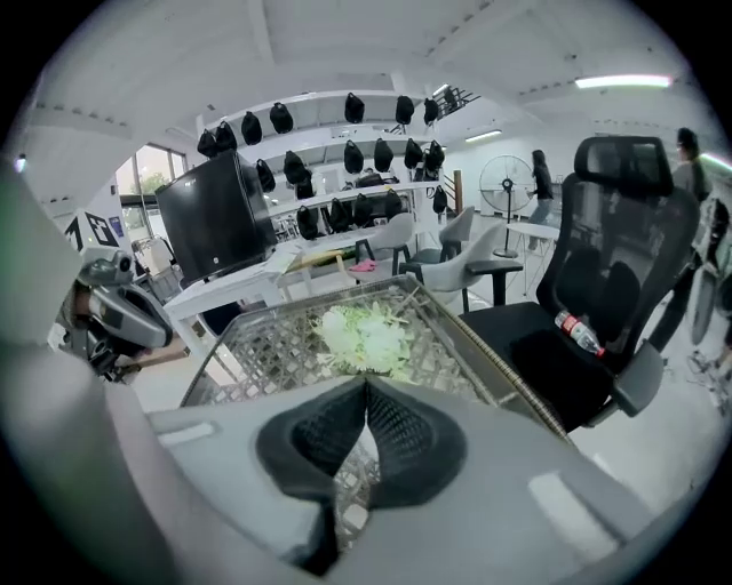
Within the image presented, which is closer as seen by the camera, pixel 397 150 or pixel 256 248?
pixel 256 248

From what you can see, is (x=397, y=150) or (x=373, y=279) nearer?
(x=373, y=279)

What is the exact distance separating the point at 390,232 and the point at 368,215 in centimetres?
22.1

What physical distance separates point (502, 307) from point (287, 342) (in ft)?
2.530

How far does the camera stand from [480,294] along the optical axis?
160.6cm

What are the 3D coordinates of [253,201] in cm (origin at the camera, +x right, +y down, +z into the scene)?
(-52.1, -40.6, 64.5)

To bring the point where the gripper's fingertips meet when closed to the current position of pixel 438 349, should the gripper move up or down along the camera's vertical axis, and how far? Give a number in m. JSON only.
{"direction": "down", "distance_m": 0.055}

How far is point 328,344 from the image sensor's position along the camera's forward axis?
0.863ft

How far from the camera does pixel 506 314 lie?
561 millimetres

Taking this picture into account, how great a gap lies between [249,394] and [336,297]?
0.345 meters

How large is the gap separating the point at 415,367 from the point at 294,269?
0.821m

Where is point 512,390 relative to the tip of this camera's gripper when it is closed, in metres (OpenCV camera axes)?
(0.215, 0.090, 0.078)

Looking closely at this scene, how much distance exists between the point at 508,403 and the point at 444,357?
0.419 ft

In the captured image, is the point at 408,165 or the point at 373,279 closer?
the point at 373,279

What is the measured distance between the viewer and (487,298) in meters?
1.522

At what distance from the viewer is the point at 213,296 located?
50.6 cm

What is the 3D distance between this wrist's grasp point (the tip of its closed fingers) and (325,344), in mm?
276

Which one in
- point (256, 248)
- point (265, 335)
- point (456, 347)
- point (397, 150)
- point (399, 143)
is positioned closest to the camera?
point (456, 347)

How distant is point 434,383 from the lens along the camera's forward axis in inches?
9.54

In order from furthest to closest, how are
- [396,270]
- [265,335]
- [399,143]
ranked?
[399,143], [396,270], [265,335]

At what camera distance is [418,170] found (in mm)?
1387

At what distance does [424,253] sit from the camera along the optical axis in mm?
1437

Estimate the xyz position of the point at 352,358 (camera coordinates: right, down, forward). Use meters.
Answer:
(-0.023, 0.102, 0.251)

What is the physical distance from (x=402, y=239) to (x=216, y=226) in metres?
1.145

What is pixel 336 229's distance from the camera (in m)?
1.322

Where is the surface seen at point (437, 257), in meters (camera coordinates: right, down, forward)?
(0.540, -0.261, 1.279)

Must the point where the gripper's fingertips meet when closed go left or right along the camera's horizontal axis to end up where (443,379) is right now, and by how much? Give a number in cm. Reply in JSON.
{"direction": "right", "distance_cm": 12.6}
